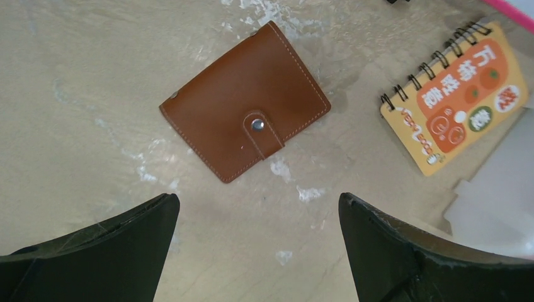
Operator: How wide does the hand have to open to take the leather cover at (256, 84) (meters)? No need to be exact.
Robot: 0.10
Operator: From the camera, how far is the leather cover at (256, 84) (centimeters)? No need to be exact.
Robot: 19
